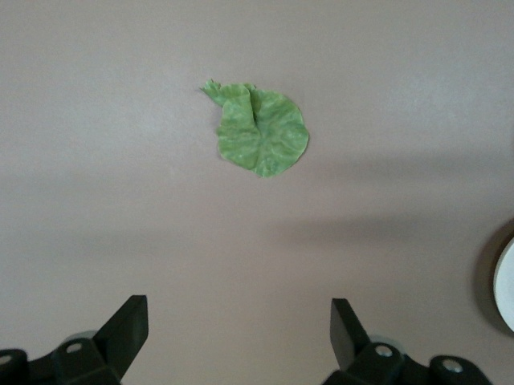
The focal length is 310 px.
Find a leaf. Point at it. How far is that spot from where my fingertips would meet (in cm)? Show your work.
Where the fingertips would meet: pixel (239, 313), depth: about 16.4 cm
Leaf: pixel (263, 135), depth: about 39.5 cm
Ahead = object depth - fingertip depth = 39.5 - 16.4 = 23.1 cm
Right of the fingertips: about 1.5 cm
Down from the fingertips: about -13.8 cm
Distance = sqrt(ahead^2 + right^2 + down^2) = sqrt(23.1^2 + 1.5^2 + (-13.8)^2) = 26.9 cm
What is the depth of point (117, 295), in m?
0.454
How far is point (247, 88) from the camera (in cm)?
38.9
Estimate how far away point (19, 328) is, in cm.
47.2
